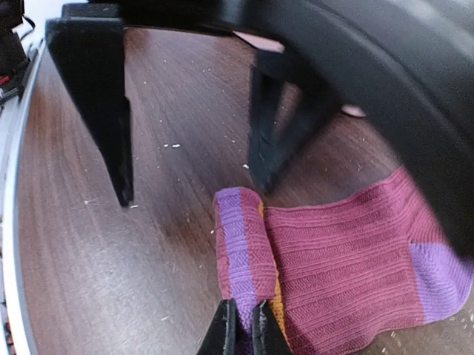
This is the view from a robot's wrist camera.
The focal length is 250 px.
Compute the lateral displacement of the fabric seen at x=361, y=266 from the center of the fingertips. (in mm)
right by 57 millimetres
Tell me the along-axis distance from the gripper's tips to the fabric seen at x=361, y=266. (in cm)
roughly 1.9 centimetres
